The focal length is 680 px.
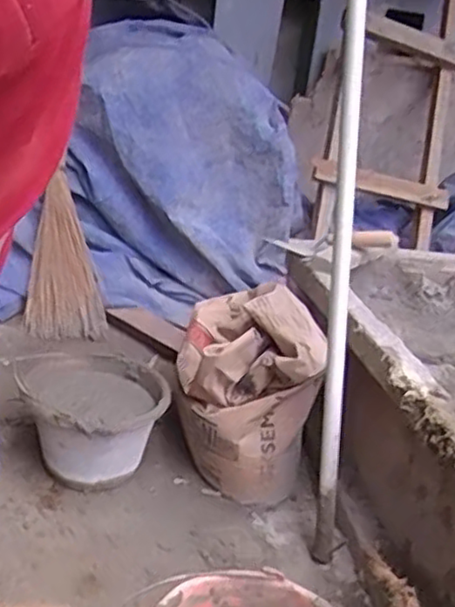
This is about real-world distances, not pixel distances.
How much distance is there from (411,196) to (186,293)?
67.8cm

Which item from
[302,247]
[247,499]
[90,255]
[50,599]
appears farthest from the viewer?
[90,255]

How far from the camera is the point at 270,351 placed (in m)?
1.059

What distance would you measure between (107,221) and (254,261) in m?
0.383

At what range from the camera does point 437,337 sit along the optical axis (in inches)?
56.31

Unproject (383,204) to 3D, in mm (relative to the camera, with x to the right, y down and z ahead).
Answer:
(426, -272, 1875)

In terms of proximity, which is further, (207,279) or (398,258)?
(207,279)

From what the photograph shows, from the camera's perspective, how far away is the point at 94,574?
3.225 feet

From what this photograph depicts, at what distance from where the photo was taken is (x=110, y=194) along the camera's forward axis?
1688 mm

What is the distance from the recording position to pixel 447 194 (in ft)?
5.982

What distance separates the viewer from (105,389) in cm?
119.1

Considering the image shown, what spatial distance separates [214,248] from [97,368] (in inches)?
22.40

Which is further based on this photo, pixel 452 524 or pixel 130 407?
pixel 130 407

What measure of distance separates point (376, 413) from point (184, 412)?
35.3cm

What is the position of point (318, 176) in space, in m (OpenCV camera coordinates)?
(0.247, -0.344, 1.848)

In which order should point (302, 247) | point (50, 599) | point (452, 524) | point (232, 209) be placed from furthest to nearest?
point (232, 209)
point (302, 247)
point (50, 599)
point (452, 524)

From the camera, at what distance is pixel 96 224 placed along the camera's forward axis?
170.8 cm

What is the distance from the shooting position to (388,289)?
1417 mm

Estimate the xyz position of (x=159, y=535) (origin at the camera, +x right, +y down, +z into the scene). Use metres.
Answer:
(-0.106, 0.360, 1.071)

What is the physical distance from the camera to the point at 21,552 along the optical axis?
1.006m

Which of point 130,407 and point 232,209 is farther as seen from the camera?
point 232,209

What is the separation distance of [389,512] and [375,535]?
1.55 inches

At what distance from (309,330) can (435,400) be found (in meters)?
0.292
